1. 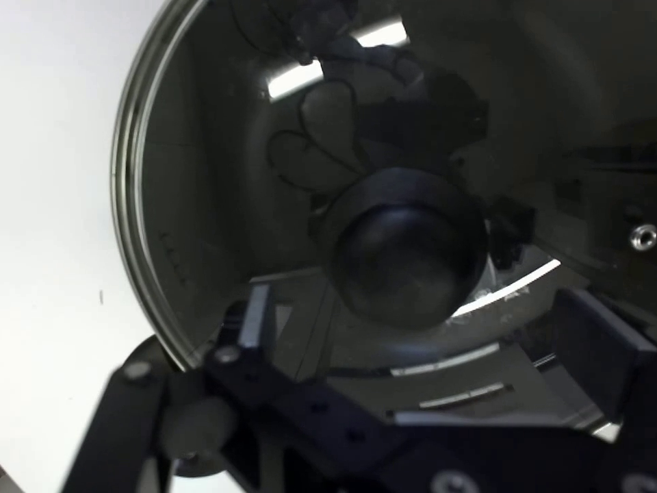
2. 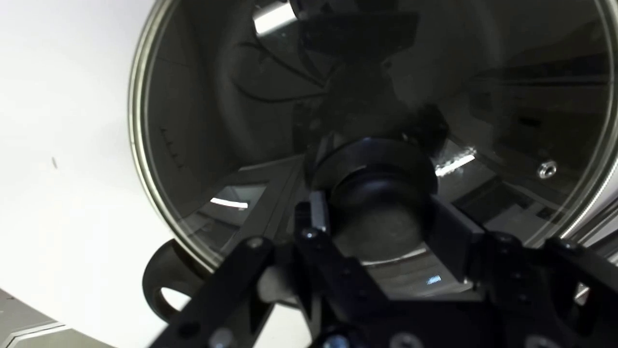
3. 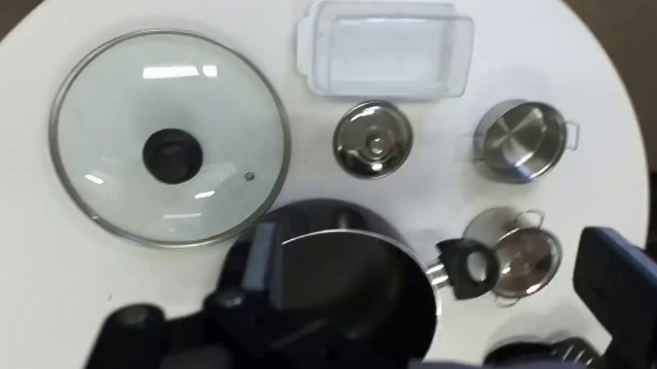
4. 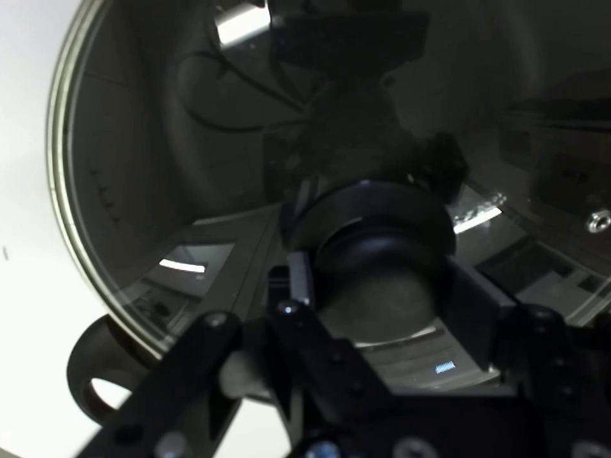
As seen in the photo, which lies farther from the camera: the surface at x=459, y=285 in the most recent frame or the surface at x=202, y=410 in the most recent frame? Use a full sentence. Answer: As for the surface at x=459, y=285 in the most recent frame and the surface at x=202, y=410 in the most recent frame, the farther away is the surface at x=459, y=285 in the most recent frame.
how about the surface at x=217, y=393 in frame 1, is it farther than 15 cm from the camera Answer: No
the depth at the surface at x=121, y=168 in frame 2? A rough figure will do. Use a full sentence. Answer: The surface at x=121, y=168 in frame 2 lies at roughly 33 cm from the camera.
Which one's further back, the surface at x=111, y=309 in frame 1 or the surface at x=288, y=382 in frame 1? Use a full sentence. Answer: Checking the surface at x=111, y=309 in frame 1 against the surface at x=288, y=382 in frame 1, the farther from the camera turns out to be the surface at x=111, y=309 in frame 1.
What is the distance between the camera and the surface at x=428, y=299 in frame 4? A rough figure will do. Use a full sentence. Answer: The range from the camera to the surface at x=428, y=299 in frame 4 is 16 cm.
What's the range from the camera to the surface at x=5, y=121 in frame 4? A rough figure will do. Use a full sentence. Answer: Seen from the camera, the surface at x=5, y=121 in frame 4 lies at a depth of 28 cm.
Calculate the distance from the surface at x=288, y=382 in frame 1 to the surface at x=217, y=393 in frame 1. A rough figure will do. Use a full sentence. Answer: A string stretched from the surface at x=288, y=382 in frame 1 to the surface at x=217, y=393 in frame 1 would measure 2 cm.
